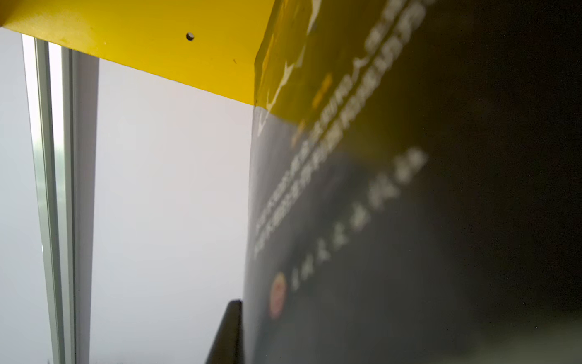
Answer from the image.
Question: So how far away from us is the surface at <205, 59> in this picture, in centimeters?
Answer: 19.5cm

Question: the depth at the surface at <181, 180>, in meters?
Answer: 0.331m

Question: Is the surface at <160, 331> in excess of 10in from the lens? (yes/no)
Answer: Yes

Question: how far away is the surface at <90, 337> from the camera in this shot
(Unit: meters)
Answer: 0.503m

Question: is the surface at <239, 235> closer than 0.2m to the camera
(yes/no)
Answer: No

